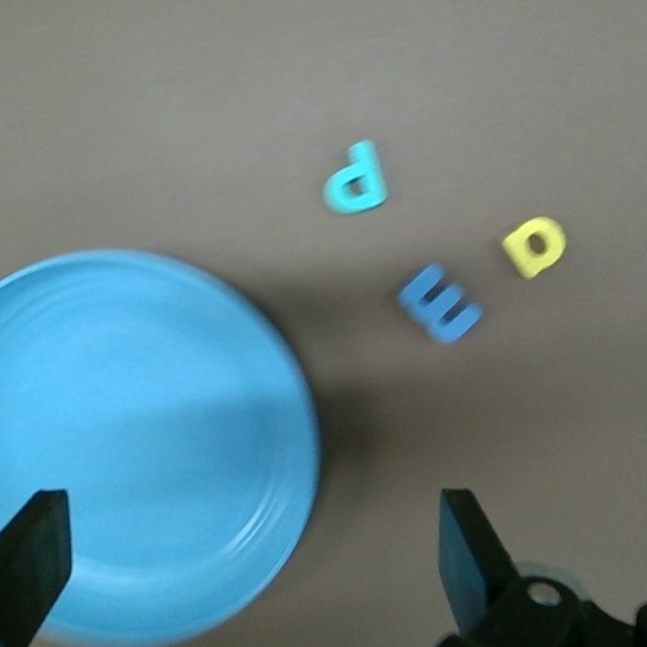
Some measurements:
* **approach-axis distance from fingertips to the blue plate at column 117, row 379:** 15.2 centimeters
* **the blue plate side relative to gripper (left/right):** left
